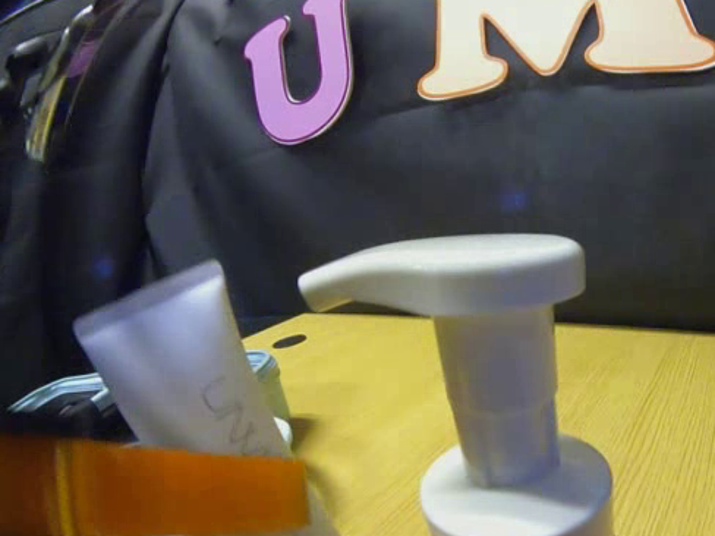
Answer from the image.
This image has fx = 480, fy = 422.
Which is closer to the camera if you compare the surface at (x=412, y=218) and the tube located at (x=217, y=429)?
(A) the surface at (x=412, y=218)
(B) the tube located at (x=217, y=429)
Answer: B
Kindly provide the distance between the tube located at (x=217, y=429) and the surface at (x=412, y=218).
(A) 21.7 in
(B) 47.7 in
Answer: A
What's the distance to the pump bottle located at (x=517, y=517) from the camera position?
(A) 1.4 in
(B) 0.9 in
(C) 2.0 in
(D) 2.9 in
Answer: D
Find the distance between the surface at (x=572, y=366) and the pump bottle located at (x=517, y=517).
(A) 26.6 in
(B) 15.4 in
Answer: B
The surface at (x=641, y=141) — depth?
(A) 17.4 in
(B) 11.4 in
Answer: A
